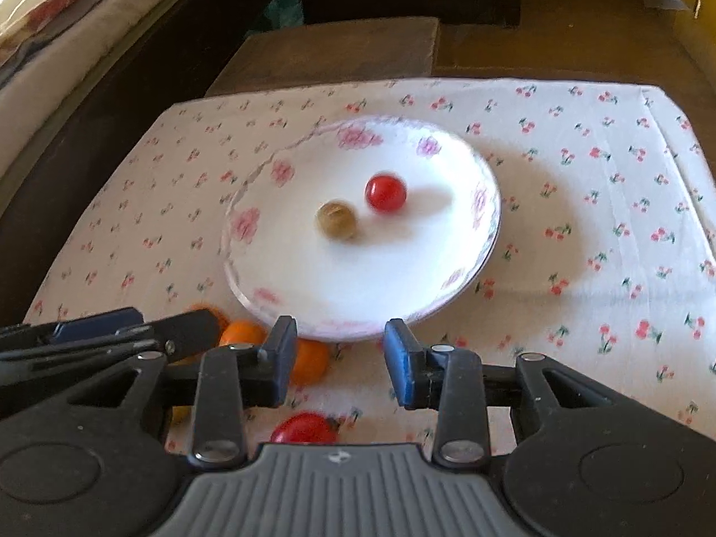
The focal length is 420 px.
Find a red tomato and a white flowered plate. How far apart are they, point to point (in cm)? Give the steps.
Red tomato: at (385, 191), depth: about 27.9 cm
White flowered plate: at (411, 260), depth: about 26.1 cm
Difference across the image: about 4.7 cm
Depth difference = 27.9 - 26.1 = 1.8 cm
Straight-line distance = sqrt(difference across the image^2 + depth difference^2) = sqrt(4.7^2 + 1.8^2) = 5.0 cm
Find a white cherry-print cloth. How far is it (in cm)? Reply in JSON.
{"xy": [616, 270], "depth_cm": 22.1}
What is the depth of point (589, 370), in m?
0.193
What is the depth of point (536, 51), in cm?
79.3
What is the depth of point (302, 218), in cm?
30.2
